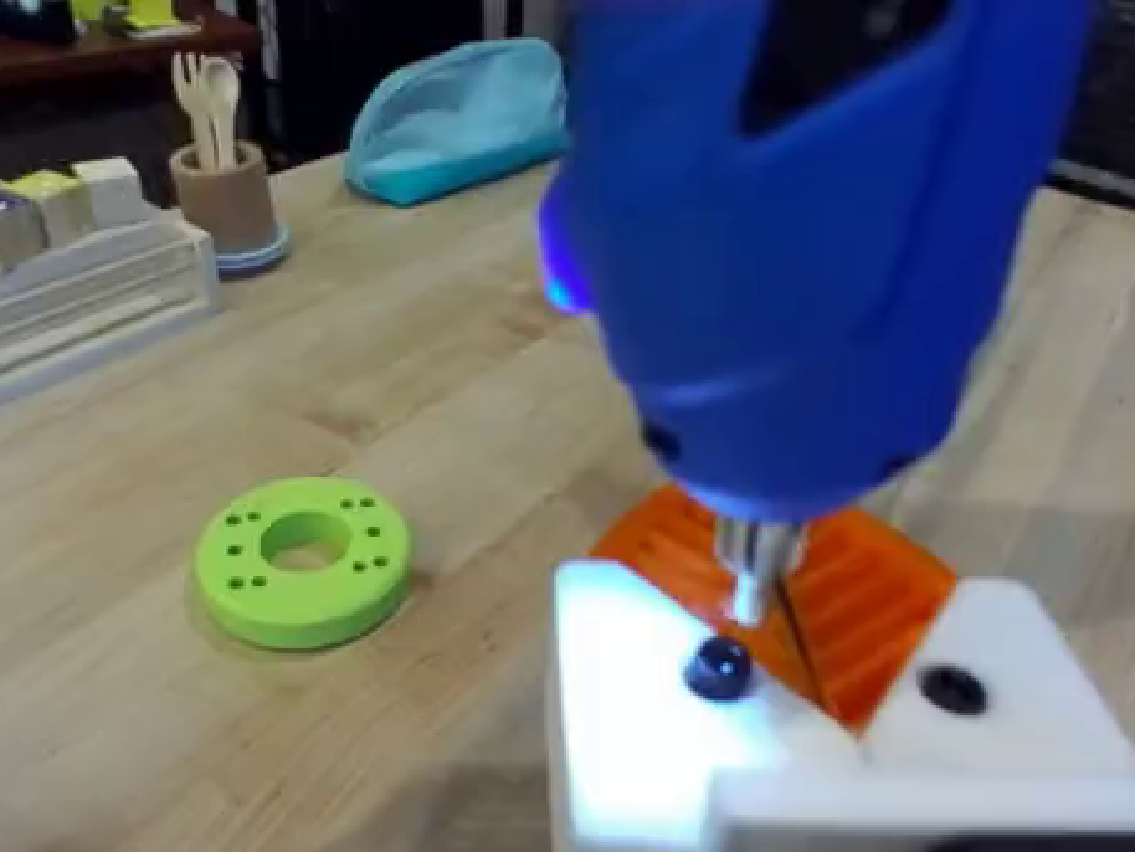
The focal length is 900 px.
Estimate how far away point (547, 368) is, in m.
0.534
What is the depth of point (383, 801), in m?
0.310
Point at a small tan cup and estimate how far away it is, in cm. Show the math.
Position in the image: (224, 197)
Endpoints: (182, 206), (268, 189)
Span in pixels = √((268 - 182)² + (206 - 189)²) = 88 px
True span ≈ 5.4 cm
Depth = focal length · true span / span in pixels = 900 · 5.4 / 88 = 55.2 cm
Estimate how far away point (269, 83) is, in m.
2.526
